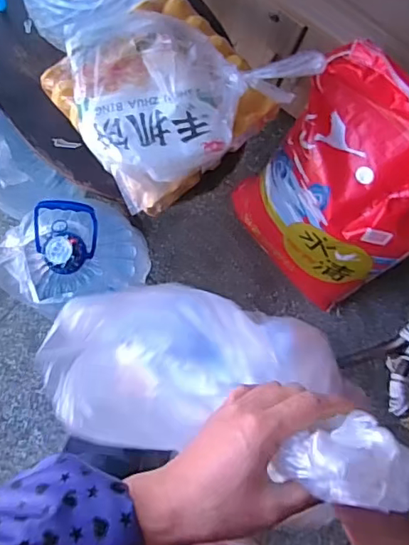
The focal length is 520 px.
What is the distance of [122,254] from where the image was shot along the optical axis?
0.917 m

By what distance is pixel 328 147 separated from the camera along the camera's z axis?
90.9 centimetres

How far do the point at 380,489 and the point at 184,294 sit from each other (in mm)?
228

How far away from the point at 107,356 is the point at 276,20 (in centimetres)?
74.4

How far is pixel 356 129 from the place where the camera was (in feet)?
2.952

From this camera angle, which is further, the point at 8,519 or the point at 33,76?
the point at 33,76

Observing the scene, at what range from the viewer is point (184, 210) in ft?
4.209

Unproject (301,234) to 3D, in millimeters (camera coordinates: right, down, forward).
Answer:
(186, -82, 1036)

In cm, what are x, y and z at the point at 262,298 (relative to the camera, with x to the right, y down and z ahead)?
(13.6, 5.1, 130.3)

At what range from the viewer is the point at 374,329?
1.300 meters

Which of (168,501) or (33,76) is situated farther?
(33,76)

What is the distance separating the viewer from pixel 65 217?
88.8cm

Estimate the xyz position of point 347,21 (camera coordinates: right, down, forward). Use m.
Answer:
(0.248, -0.435, 0.861)

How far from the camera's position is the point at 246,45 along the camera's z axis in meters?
1.043

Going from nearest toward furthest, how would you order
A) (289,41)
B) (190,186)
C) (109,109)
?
1. (109,109)
2. (190,186)
3. (289,41)

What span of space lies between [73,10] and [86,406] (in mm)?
652

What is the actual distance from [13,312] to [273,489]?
3.395ft

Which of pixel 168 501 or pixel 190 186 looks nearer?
pixel 168 501

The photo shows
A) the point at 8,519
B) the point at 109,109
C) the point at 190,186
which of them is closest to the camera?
the point at 8,519

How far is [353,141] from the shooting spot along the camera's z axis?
2.974 feet

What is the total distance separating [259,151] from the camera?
133.0 centimetres

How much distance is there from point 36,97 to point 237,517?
2.515 feet

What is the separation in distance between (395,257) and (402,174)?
169 millimetres
